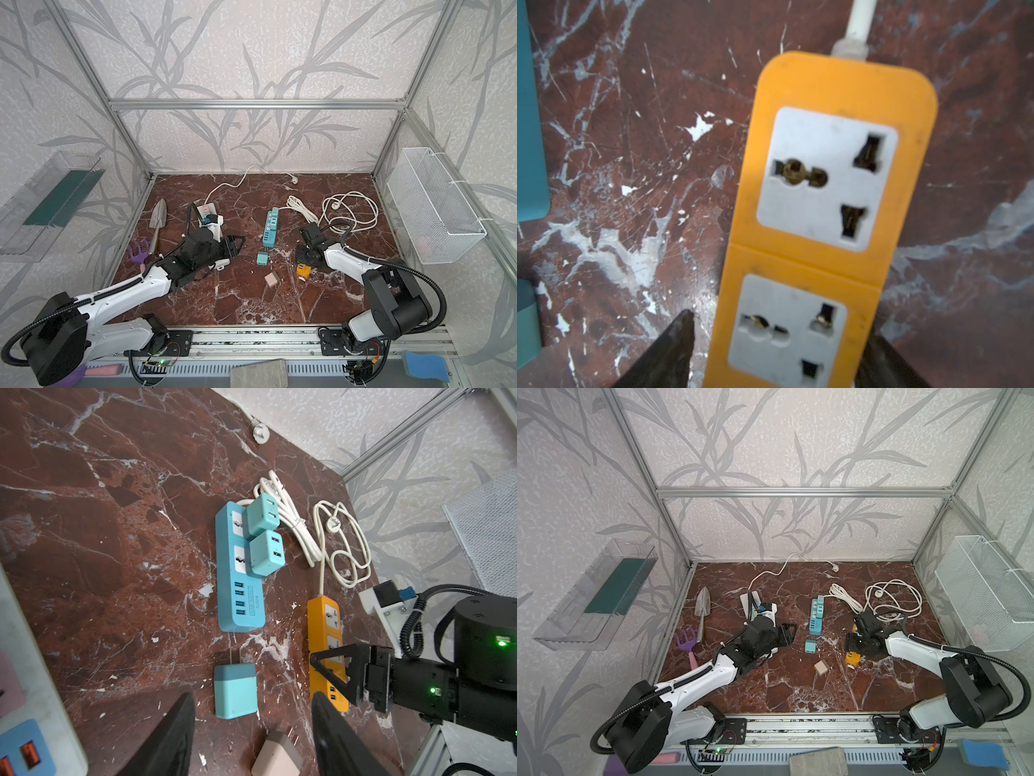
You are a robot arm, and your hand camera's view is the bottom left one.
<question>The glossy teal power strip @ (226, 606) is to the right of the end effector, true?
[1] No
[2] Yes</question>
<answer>1</answer>
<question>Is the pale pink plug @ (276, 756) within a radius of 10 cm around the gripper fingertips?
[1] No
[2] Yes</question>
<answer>1</answer>
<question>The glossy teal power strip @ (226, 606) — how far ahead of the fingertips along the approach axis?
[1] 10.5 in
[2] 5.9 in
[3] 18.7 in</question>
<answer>2</answer>
